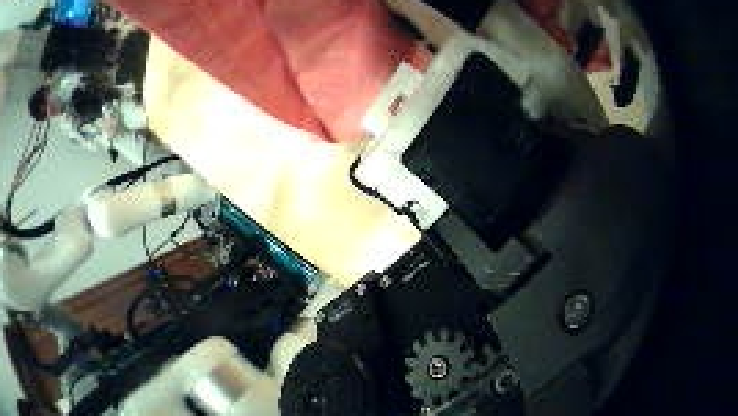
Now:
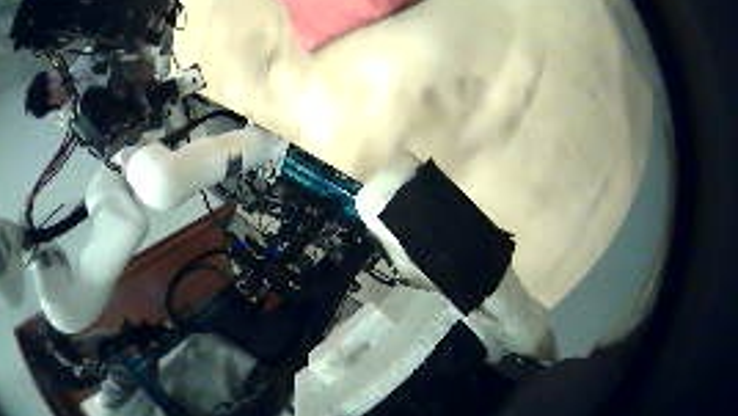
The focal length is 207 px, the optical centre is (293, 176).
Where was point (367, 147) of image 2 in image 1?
[266, 200]
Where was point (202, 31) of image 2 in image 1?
[161, 86]
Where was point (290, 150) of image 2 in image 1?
[223, 199]
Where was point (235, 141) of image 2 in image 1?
[171, 187]
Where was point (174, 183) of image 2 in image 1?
[117, 217]
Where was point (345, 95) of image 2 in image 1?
[247, 154]
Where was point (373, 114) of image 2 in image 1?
[267, 172]
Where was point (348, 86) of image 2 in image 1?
[249, 147]
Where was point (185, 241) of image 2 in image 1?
[165, 266]
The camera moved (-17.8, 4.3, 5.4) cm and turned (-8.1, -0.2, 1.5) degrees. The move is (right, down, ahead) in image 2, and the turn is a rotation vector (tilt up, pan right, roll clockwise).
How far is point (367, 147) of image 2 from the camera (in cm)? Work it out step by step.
Match in image 1: (266, 200)
Lens distortion: small
With the camera's turn undone = (266, 200) rotated by (8.1, 0.2, -1.5) degrees = (267, 171)
Disparity in x = 267 − 367 = -100 px
Pixels from centre = 267 − 293 = -26 px
Depth = (focal length × move right − pixels from centre × move ahead) ÷ disparity = (207 × (-17.8) − (-26) × 5.4) ÷ (-100) = (-3684.6 − (-140.4)) ÷ (-100) = -3544.2 ÷ (-100) = 35.4 cm
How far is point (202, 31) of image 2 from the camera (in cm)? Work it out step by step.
Match in image 1: (161, 86)
Lens distortion: too large to triangulate
Depth by eye ≈ 46.1 cm
